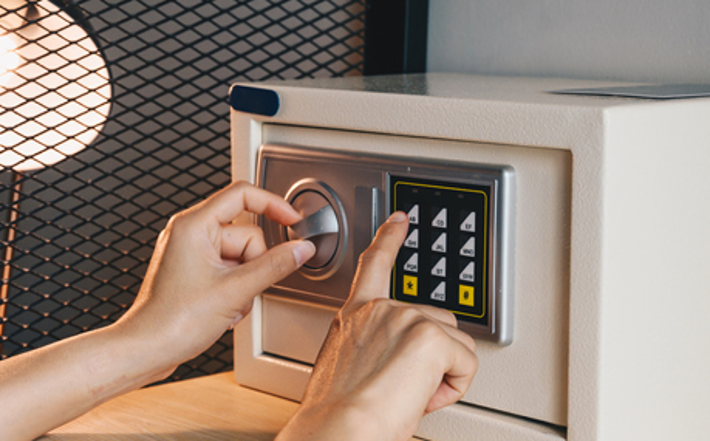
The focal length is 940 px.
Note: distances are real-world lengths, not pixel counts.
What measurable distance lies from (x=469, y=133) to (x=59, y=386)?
35cm

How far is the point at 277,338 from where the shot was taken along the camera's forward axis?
32.0 inches

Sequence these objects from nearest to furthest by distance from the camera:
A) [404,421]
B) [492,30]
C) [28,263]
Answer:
[404,421]
[492,30]
[28,263]

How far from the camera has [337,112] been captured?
28.8 inches

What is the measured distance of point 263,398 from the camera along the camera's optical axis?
2.66ft

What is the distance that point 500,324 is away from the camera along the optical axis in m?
0.66

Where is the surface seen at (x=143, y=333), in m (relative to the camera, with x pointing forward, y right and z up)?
(0.71, -0.16, -0.09)

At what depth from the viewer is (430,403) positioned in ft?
1.99

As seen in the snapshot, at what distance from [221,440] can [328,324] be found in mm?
131

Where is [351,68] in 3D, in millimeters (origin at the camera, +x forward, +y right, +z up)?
(1088, -4, 174)

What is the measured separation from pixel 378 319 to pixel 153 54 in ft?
2.88

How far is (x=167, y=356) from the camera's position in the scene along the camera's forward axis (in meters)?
0.72

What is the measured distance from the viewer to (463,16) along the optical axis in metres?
1.00

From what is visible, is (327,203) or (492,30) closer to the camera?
(327,203)

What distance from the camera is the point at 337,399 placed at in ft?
1.82

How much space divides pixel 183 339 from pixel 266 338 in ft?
0.39

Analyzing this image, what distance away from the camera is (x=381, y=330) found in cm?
59

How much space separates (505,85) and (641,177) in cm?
20

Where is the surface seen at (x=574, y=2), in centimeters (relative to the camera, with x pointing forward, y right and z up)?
(90, 20, 20)

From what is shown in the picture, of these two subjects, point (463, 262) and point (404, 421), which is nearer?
point (404, 421)

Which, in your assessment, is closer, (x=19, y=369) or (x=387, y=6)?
(x=19, y=369)

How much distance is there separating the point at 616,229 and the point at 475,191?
10cm

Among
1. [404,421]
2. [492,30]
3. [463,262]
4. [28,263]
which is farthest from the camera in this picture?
[28,263]
